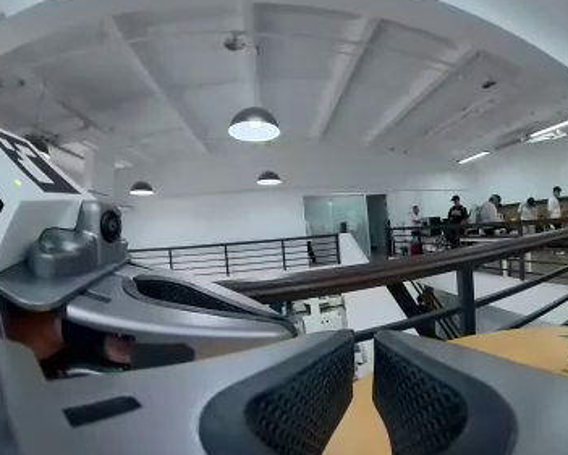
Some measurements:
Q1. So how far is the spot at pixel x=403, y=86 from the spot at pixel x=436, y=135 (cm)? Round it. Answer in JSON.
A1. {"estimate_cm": 201}

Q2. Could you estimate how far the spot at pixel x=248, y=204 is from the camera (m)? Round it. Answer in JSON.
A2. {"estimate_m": 6.20}

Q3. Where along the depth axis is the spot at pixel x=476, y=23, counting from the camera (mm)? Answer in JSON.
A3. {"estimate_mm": 749}

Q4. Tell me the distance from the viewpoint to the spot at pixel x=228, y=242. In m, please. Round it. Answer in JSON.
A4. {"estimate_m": 6.23}

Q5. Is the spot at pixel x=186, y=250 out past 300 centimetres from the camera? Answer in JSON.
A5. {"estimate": true}

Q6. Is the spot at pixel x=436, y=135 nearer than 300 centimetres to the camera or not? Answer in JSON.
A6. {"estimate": false}

